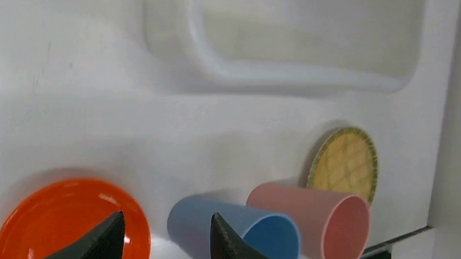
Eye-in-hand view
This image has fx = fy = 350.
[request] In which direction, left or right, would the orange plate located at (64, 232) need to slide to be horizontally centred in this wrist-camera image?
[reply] right
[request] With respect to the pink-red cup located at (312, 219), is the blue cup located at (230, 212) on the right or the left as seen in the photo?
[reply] left
